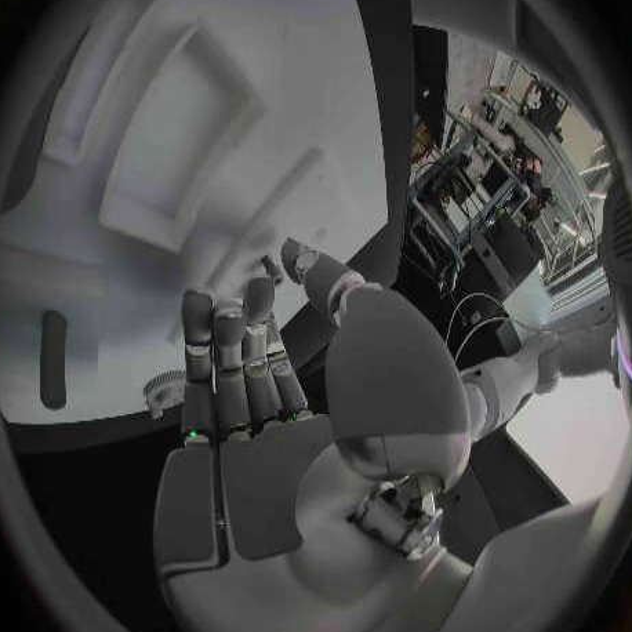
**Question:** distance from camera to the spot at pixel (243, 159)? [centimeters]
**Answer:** ~7.7 cm

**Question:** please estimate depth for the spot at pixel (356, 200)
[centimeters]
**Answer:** ~15.8 cm

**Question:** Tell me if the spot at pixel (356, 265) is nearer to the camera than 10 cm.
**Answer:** no

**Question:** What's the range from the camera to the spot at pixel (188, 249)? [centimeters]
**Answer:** ~9.4 cm

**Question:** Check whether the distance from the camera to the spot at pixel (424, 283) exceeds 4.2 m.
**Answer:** no

